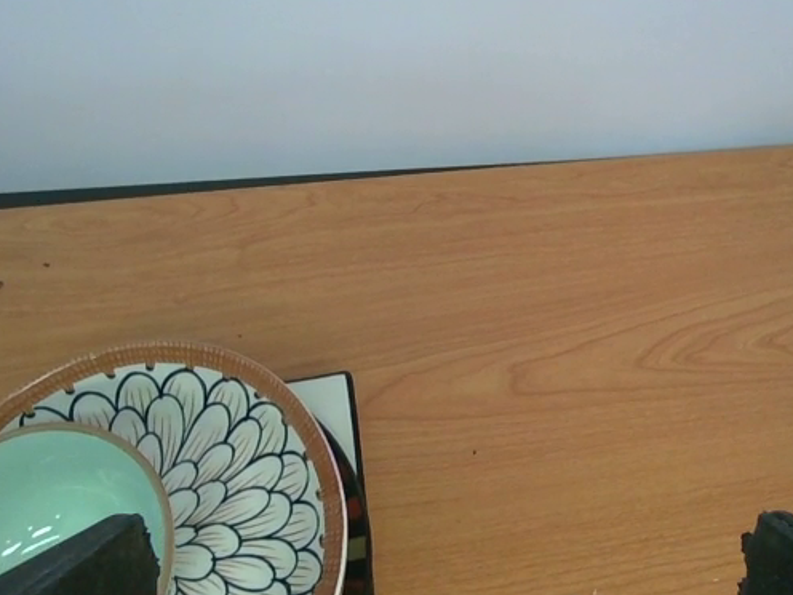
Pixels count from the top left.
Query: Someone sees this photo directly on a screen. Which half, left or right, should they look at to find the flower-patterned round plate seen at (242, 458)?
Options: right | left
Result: left
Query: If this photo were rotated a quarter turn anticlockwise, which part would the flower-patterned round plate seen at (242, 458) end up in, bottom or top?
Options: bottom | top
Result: bottom
